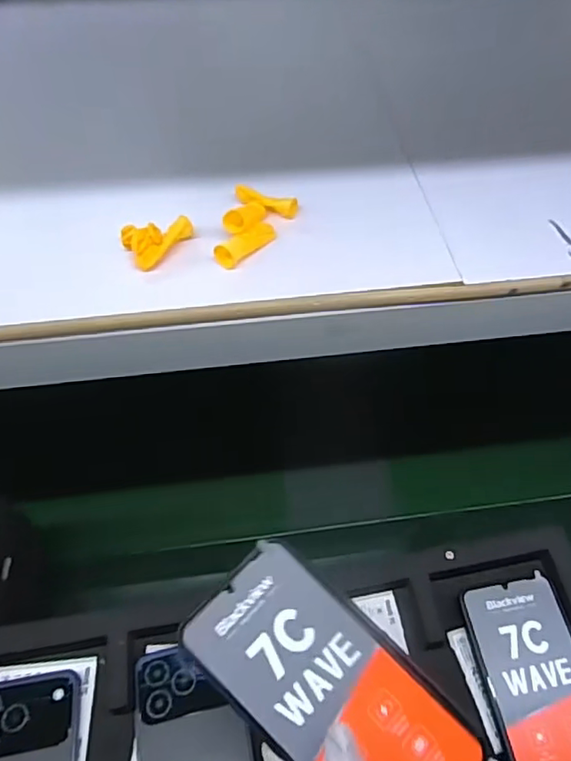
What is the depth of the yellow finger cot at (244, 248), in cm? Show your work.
Edges: (217, 263), (271, 224)
Physical size: about 5.5 cm
Apparent size = sqrt((271 - 217)^2 + (263 - 224)^2) = 67 px
Focal length: about 580 px
Depth = focal length * physical size / apparent size = 580 * 5.5 / 67 = 47.6 cm
